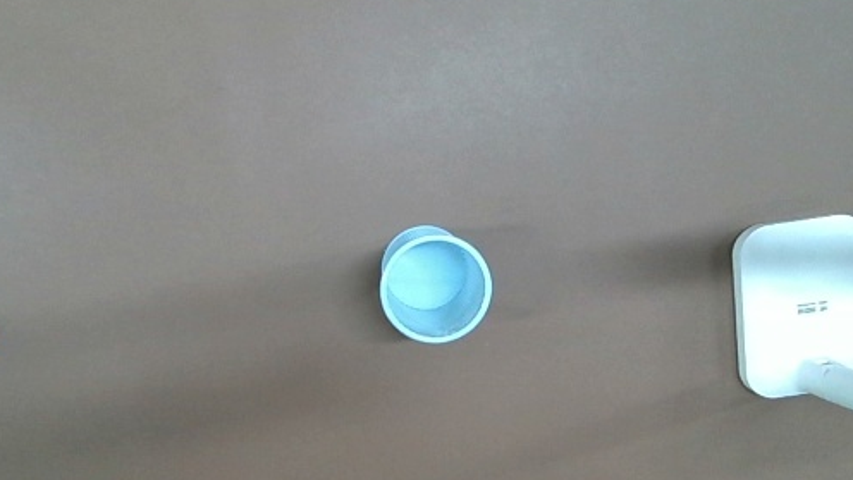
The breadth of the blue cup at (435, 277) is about 0.093 m.
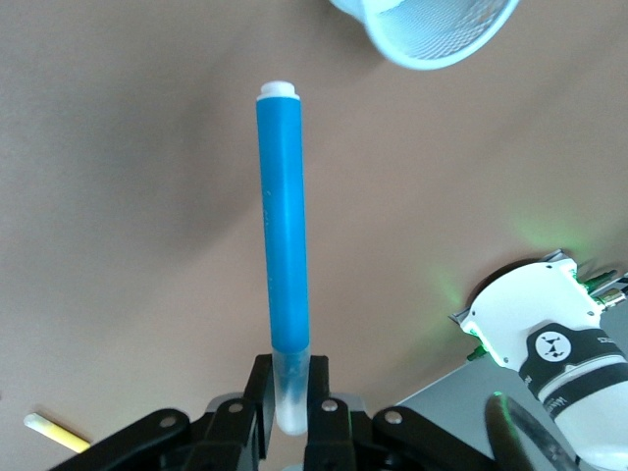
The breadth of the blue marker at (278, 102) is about 0.014 m.
